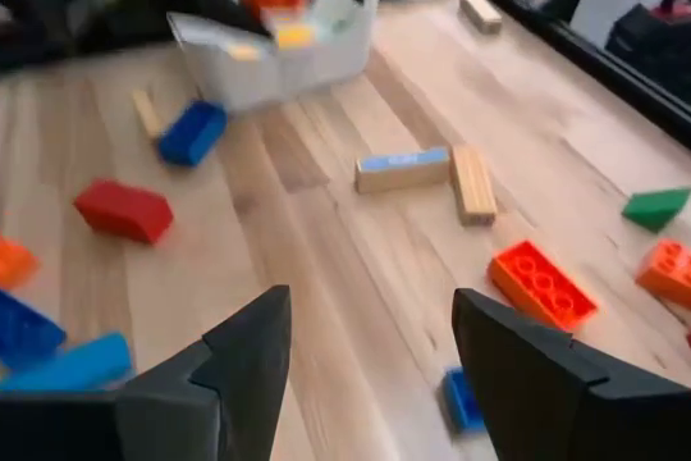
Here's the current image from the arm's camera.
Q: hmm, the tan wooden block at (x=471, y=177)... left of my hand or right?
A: I'm going with right.
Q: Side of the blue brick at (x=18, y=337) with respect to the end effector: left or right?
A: That's left.
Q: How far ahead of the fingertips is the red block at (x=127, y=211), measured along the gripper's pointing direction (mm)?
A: Roughly 186 millimeters.
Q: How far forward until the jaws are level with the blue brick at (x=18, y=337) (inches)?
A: 4.5 inches in the pointing direction.
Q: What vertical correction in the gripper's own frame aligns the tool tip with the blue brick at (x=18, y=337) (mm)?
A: Move the gripper 91 millimeters down.
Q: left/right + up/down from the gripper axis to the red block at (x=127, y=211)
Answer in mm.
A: Move 162 millimeters left and 34 millimeters down.
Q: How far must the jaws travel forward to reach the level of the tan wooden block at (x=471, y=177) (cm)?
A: Close to 23.4 centimeters.
